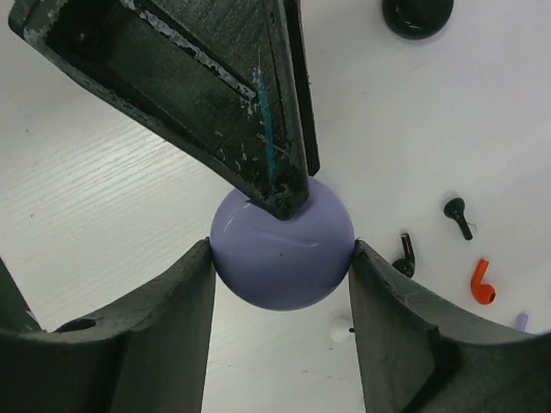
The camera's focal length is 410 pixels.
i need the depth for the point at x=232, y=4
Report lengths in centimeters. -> 10.2 centimeters
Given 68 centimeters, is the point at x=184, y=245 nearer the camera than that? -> yep
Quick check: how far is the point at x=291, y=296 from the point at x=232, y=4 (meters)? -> 0.088 meters
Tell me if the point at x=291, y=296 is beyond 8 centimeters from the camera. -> yep
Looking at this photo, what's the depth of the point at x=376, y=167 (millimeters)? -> 287 millimeters
